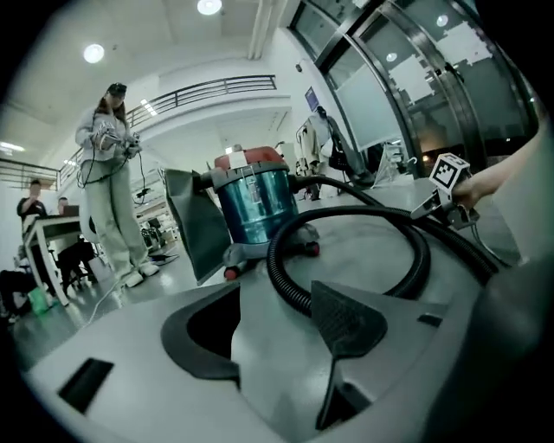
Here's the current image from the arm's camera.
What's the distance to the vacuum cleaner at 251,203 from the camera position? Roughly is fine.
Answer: About 0.4 m
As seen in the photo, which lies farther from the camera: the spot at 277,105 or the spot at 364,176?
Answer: The spot at 277,105
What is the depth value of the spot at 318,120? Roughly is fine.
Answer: About 1.8 m
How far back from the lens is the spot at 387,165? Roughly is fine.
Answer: About 1.2 m
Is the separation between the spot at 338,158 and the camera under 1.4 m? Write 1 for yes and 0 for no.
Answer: 0
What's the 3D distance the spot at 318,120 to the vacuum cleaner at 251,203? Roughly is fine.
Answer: About 2.3 m
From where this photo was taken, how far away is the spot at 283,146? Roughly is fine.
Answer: About 3.2 m
